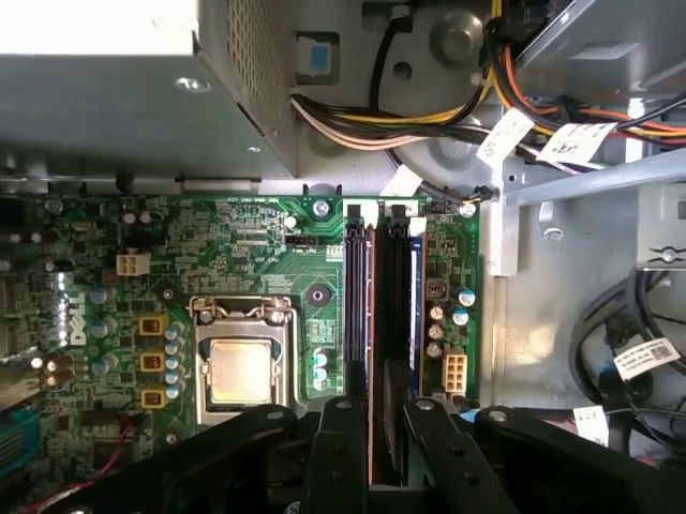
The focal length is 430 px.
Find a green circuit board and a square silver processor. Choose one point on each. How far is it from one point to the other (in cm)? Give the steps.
Green circuit board: at (255, 246), depth: about 21.0 cm
Square silver processor: at (239, 380), depth: about 21.0 cm
Difference across the image: about 6.7 cm
Depth difference = 21.0 - 21.0 = 0.0 cm
Total distance = sqrt(difference across the image^2 + depth difference^2) = sqrt(6.7^2 + 0.0^2) = 6.7 cm
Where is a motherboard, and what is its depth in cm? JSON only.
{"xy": [163, 315], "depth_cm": 20.8}
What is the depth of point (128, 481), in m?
0.079
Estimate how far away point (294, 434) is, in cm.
10.5
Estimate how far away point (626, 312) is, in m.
0.215
